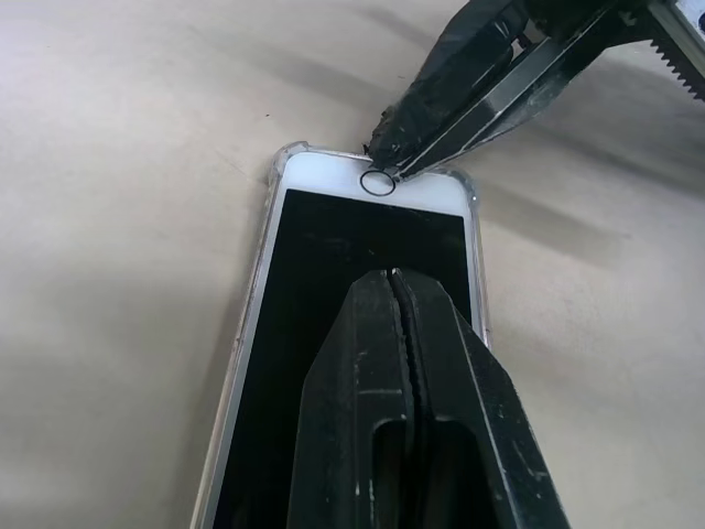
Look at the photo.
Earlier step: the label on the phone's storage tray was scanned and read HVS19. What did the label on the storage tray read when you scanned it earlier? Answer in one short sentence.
The label on the tray read HVS19.

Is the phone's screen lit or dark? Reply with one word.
Dark

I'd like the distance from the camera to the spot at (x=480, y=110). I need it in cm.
11.7

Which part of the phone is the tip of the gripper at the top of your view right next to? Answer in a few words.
The round home button

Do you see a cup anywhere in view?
No, there isn't one.

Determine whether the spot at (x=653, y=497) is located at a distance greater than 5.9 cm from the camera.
yes

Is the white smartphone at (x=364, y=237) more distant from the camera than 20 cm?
no

